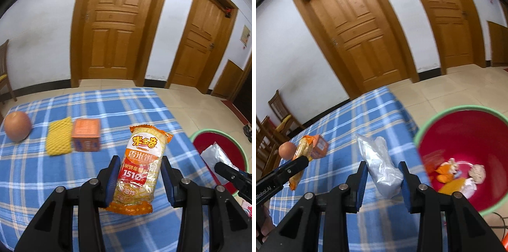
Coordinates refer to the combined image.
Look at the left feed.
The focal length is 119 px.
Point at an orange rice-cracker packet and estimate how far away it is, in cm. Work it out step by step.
Location: (142, 167)
Edge pixels: (121, 165), (158, 176)
Size in pixels = √((158 - 121)² + (176 - 165)²) = 39 px
Real size ≈ 3.6 cm
Distance from the camera = focal length · real size / size in pixels = 119 · 3.6 / 39 = 11.0 cm
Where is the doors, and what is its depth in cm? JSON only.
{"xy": [112, 41], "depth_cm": 120.2}
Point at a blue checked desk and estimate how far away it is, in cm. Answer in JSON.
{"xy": [46, 184], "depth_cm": 13.8}
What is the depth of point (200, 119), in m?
1.383
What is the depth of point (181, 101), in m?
1.582
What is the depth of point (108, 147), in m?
0.220
